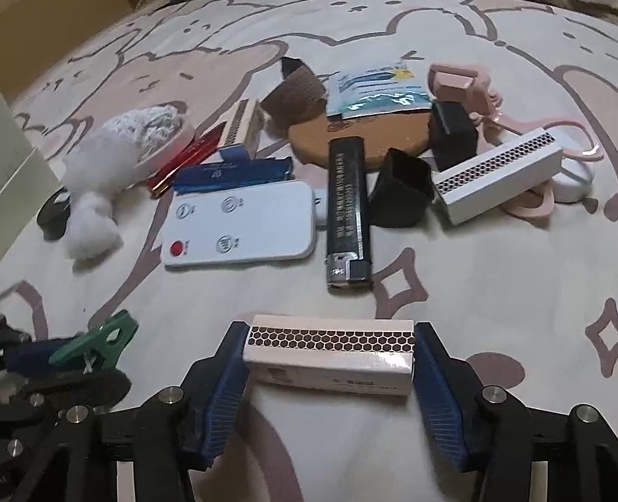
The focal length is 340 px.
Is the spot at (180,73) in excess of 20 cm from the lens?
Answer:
Yes.
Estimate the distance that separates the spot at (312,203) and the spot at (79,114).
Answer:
~41.4 cm.
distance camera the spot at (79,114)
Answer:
~35.9 cm.
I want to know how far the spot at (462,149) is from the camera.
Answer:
~16.0 cm.
